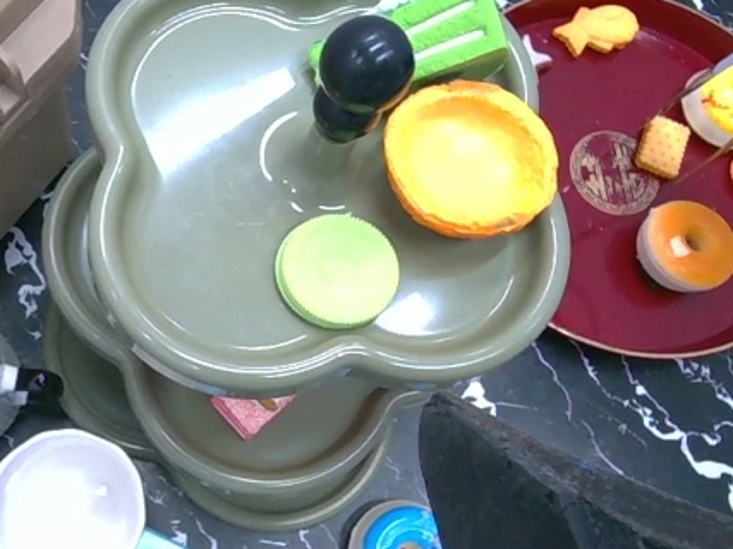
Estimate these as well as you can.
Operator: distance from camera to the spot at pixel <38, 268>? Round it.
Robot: The depth is 49 cm.
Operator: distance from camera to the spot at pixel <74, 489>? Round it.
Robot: The depth is 36 cm.
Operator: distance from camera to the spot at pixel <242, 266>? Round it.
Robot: The depth is 27 cm.
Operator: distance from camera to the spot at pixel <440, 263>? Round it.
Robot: The depth is 29 cm.
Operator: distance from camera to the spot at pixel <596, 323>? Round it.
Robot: The depth is 58 cm.
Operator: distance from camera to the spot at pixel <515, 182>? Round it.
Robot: The depth is 29 cm.
